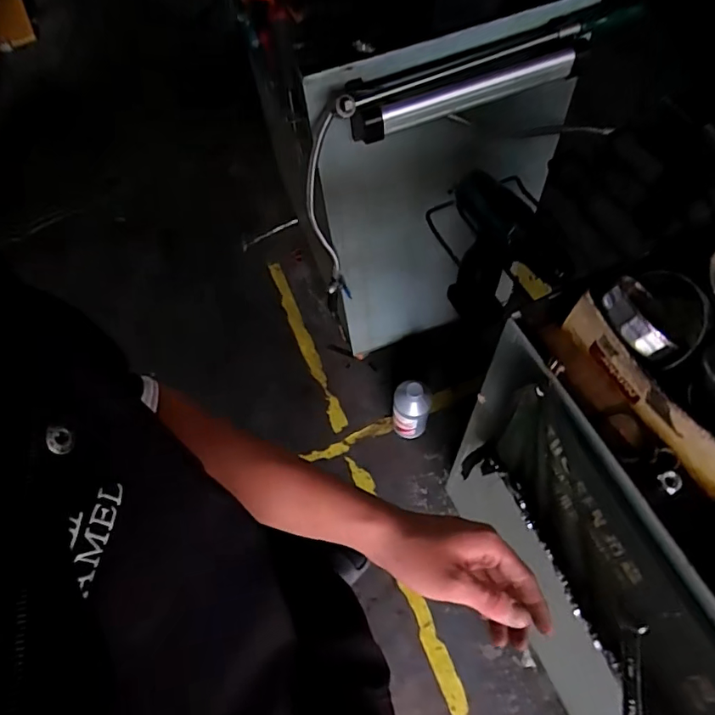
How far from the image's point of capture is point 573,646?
1.11 meters

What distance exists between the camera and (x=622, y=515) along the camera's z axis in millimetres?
474

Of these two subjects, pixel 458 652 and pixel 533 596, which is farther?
pixel 458 652

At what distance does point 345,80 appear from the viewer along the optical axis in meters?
0.73

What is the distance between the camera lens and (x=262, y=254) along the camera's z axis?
180.3 centimetres

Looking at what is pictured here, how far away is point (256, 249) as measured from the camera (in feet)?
5.93

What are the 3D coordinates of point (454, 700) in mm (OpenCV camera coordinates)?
(226, 795, 1219)

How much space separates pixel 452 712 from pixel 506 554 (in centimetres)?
105.2

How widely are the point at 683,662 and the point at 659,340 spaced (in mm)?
281

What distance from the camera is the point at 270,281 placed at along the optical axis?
1.76 meters

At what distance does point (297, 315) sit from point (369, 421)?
0.43 meters

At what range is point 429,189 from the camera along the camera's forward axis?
0.97 m

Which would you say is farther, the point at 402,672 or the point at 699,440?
the point at 402,672

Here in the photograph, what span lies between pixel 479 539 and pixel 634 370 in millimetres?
193

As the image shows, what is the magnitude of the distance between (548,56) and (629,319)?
1.723 feet

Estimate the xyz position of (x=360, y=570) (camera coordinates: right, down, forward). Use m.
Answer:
(0.008, 0.540, 1.334)

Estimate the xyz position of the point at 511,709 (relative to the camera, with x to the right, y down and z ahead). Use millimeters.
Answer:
(354, 808, 1206)

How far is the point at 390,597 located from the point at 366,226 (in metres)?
0.91

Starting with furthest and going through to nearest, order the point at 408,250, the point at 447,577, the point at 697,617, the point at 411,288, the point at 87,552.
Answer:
the point at 411,288 → the point at 408,250 → the point at 697,617 → the point at 447,577 → the point at 87,552

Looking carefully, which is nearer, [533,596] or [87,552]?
[87,552]

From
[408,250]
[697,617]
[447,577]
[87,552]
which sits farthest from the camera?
[408,250]

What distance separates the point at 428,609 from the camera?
4.259ft

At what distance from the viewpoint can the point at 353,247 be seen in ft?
3.56
